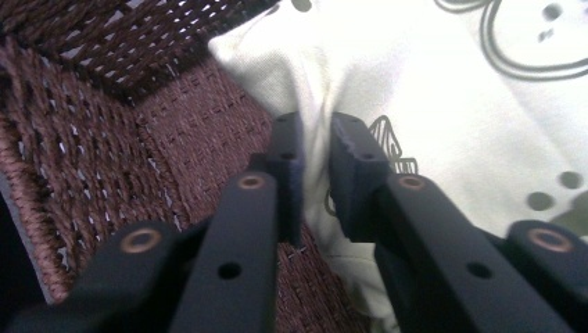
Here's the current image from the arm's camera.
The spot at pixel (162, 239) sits 0.060 metres from the camera.
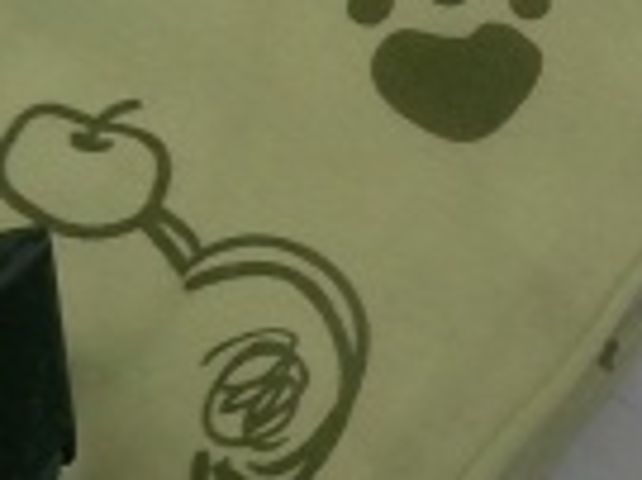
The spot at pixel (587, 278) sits 0.125 metres from the camera.
